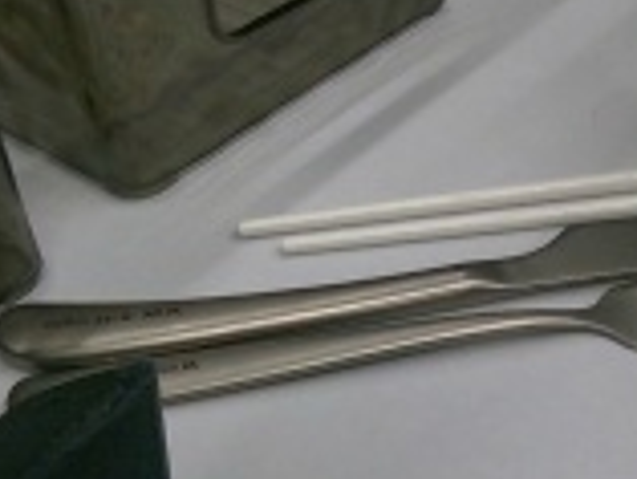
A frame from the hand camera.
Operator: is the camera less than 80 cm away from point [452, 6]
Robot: Yes.
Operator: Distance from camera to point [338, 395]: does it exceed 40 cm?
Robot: No.
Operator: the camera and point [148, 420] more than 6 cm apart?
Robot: Yes.
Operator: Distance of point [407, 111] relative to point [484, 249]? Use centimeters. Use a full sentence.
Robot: In the real scene, point [484, 249] and point [407, 111] are separated by 6.5 cm, point to point.
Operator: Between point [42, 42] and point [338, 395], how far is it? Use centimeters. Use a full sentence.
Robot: As the crow flies, point [338, 395] to point [42, 42] is 11.0 cm.
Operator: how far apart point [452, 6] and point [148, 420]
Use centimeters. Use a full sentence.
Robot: Going straight from point [452, 6] to point [148, 420] covers 27.4 cm.
